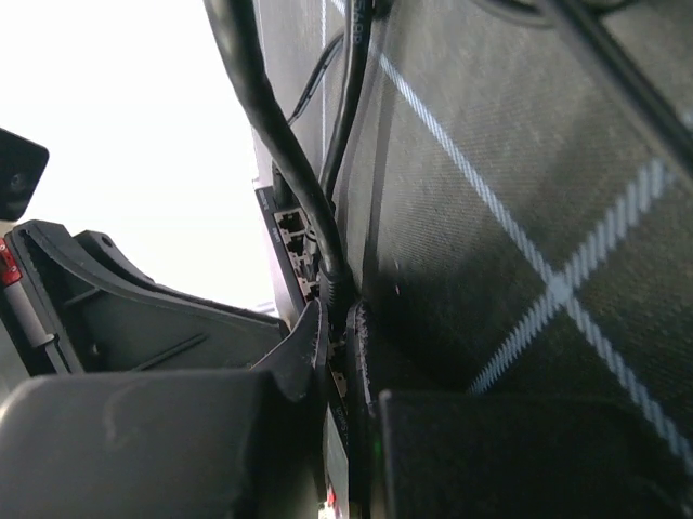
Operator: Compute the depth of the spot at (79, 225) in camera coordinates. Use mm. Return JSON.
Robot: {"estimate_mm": 491}
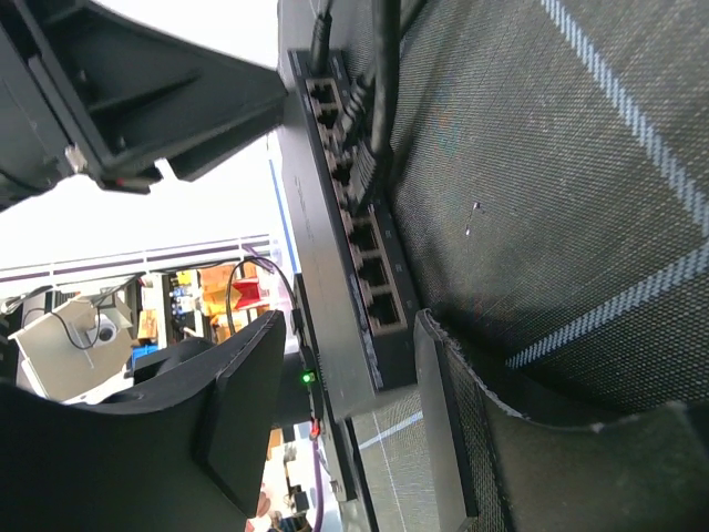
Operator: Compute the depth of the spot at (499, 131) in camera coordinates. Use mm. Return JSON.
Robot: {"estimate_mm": 96}
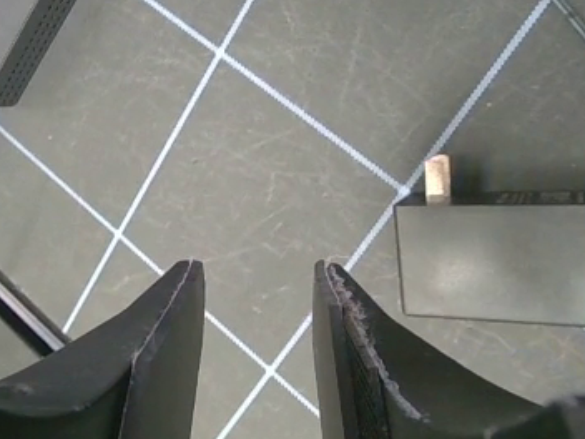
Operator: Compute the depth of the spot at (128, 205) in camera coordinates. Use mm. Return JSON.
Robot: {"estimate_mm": 327}
